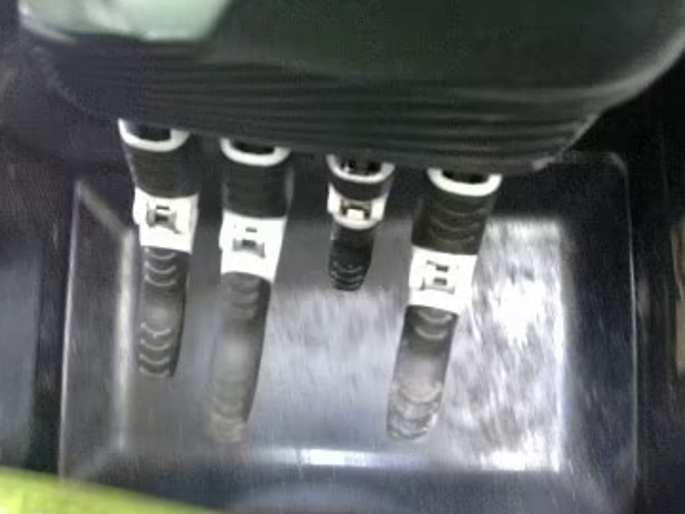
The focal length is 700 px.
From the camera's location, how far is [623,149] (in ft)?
1.15

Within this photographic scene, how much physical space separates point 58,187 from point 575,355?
1.020 ft

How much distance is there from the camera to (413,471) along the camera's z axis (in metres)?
0.37

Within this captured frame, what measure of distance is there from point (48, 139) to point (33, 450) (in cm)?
17.8

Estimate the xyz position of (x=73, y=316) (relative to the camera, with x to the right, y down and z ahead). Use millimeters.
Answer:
(-164, 36, 404)

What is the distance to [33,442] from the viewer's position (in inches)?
14.39

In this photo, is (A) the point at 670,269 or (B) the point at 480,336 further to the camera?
(B) the point at 480,336

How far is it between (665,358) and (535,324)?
0.10m

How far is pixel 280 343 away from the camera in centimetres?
40.0

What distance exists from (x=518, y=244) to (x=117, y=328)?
0.805 ft

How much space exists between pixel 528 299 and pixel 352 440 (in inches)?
4.93

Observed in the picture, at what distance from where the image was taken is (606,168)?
360mm

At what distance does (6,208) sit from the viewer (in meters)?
0.35

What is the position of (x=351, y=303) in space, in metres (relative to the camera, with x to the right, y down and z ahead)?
(0.005, 0.027, 0.398)

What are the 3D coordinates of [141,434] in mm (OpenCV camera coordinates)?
(-122, 109, 407)

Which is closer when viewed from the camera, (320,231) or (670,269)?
(670,269)

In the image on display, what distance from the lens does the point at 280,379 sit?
0.40m

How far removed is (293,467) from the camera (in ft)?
1.25

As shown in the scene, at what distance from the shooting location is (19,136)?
0.35 metres

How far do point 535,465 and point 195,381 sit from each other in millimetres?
202
